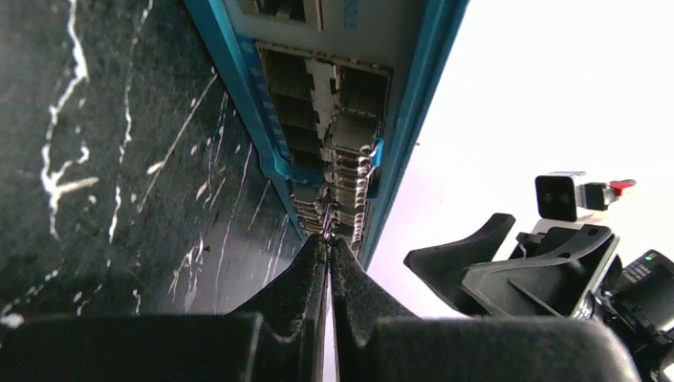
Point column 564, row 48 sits 65.9cm from the camera.
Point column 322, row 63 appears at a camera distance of 7.5cm.
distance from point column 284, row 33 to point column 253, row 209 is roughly 7.4cm
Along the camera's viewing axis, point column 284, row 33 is 7.2cm out.
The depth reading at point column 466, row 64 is 78.9cm.
